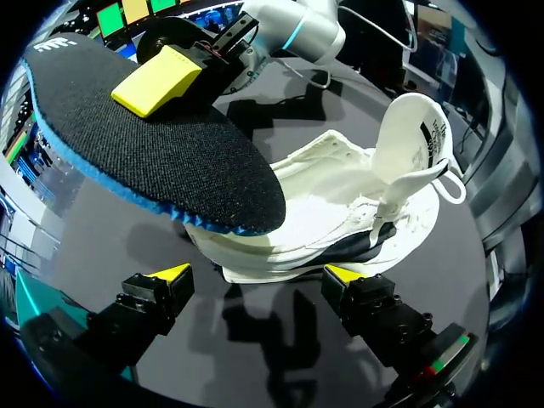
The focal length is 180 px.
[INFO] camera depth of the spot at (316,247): 0.105 m
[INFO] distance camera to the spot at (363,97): 0.391 m
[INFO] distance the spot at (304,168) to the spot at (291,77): 0.511 m
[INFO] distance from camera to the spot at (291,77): 0.482 m
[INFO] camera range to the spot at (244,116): 0.357 m
